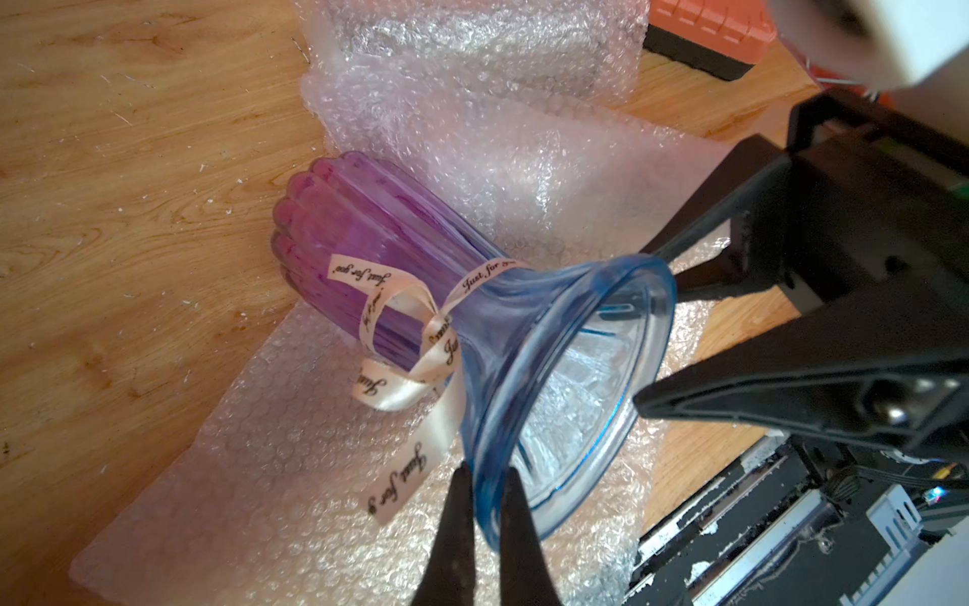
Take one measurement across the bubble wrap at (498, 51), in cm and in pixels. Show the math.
Actual span ≈ 25.7 cm
Opposite edges: (313, 51), (640, 51)
Apparent span = 640 - 313 = 327 px
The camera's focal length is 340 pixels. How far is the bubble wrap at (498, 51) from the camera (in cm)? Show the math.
Distance = focal length · actual span / apparent span = 340 · 25.7 / 327 = 26.7 cm
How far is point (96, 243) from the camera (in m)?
0.257
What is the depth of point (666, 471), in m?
0.270
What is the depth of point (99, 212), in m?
0.264
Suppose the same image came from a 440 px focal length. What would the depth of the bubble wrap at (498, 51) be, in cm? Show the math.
Distance = focal length · actual span / apparent span = 440 · 25.7 / 327 = 34.6 cm
